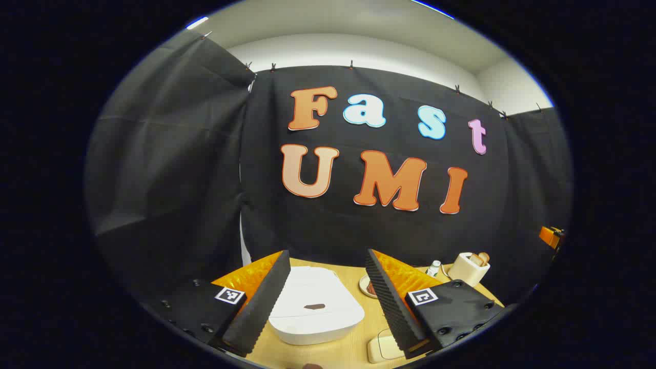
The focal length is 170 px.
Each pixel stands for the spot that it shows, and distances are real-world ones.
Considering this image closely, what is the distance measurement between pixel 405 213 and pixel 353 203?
0.290 metres

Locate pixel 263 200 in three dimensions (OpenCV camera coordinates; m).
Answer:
(-0.401, 0.103, 0.971)

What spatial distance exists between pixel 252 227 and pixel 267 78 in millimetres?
1185

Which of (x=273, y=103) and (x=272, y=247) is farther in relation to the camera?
(x=272, y=247)

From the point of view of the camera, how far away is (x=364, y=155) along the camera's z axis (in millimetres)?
806

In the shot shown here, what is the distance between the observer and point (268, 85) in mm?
873

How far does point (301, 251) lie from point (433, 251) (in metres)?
0.833

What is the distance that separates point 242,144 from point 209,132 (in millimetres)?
277

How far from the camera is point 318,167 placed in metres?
0.866

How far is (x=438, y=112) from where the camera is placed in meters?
0.719

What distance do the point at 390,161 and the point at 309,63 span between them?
0.922 meters

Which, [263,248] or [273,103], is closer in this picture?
[273,103]

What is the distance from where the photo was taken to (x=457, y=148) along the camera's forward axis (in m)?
0.713

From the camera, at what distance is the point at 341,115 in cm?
82.2

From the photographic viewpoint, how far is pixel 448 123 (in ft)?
2.337

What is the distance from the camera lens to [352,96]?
2.627 ft

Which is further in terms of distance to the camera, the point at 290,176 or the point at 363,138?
the point at 290,176

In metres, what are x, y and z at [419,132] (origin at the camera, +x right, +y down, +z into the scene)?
(0.507, -0.328, 0.756)

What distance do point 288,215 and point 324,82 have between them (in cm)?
95.2

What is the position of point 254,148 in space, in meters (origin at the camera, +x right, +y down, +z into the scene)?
(-0.447, -0.262, 0.923)

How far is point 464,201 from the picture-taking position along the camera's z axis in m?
0.723
